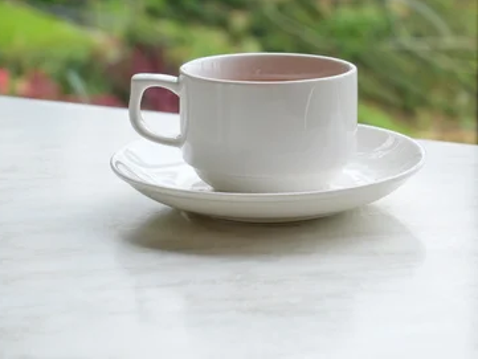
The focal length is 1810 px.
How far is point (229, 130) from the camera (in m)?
0.84
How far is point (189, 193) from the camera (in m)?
0.87
